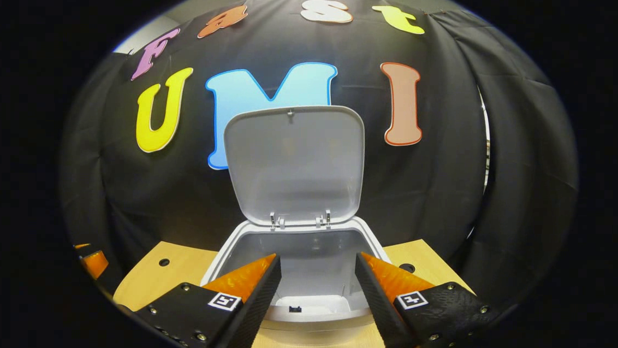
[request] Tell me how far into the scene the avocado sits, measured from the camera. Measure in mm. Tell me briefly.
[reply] I can't answer that: there isn't an avocado in the photo.
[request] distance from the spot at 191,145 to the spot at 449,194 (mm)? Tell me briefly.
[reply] Around 831 mm, point to point.
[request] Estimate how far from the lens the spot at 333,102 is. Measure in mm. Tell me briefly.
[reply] Estimated at 398 mm.
